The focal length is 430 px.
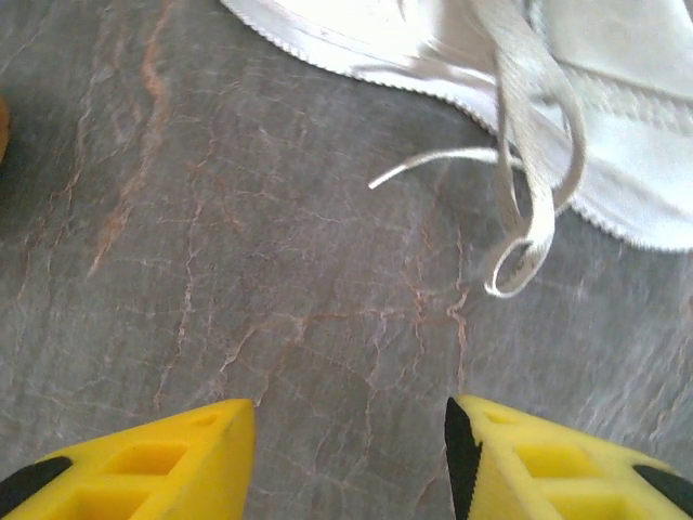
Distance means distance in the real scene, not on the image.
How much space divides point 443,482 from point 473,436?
0.119m

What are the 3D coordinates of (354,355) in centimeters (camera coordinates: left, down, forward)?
(-0.6, 4.1, 18.3)

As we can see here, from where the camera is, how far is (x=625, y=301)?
0.579 ft

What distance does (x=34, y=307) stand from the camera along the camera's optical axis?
199 mm

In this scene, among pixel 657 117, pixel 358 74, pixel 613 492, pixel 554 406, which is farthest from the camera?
pixel 358 74

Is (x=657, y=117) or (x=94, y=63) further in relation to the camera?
(x=94, y=63)

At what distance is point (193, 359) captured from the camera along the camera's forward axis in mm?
189

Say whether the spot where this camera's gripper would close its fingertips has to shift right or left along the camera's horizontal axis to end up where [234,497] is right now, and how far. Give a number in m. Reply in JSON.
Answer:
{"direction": "left", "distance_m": 0.023}

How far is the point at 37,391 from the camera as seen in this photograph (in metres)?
0.193

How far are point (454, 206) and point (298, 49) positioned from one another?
105 mm

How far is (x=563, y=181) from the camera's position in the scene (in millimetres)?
150

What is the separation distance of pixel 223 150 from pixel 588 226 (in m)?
0.168

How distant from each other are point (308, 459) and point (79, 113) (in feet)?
0.655

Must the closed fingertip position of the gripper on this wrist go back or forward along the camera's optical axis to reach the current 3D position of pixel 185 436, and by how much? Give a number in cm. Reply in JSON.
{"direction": "back", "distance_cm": 1.9}

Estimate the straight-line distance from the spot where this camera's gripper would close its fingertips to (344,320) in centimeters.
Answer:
9.3

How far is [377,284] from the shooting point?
0.612 ft

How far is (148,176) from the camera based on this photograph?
0.204 metres

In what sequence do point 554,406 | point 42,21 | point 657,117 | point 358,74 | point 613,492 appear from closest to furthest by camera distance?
point 613,492, point 657,117, point 554,406, point 358,74, point 42,21

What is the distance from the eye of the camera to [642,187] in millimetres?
146

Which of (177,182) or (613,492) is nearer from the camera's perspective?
(613,492)

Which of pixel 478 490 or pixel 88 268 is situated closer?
pixel 478 490

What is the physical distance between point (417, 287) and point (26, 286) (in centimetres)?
18.4

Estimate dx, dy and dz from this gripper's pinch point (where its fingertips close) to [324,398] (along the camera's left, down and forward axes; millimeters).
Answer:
(8, 24, 88)

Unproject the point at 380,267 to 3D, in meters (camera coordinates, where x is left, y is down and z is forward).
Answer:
(-0.017, 0.003, 0.188)

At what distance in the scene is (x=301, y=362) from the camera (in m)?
0.185

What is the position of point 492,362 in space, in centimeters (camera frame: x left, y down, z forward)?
(-6.3, 4.2, 17.8)

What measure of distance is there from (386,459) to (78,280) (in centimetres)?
16.2
